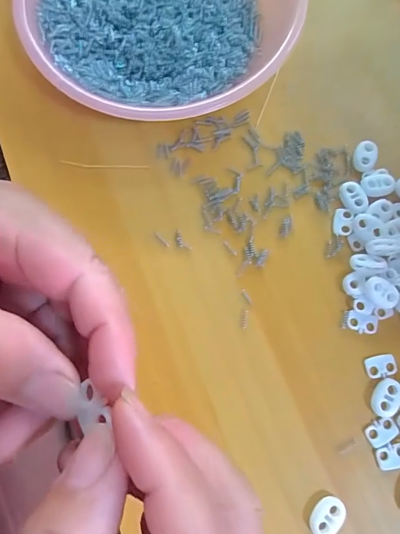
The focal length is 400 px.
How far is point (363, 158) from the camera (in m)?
0.267
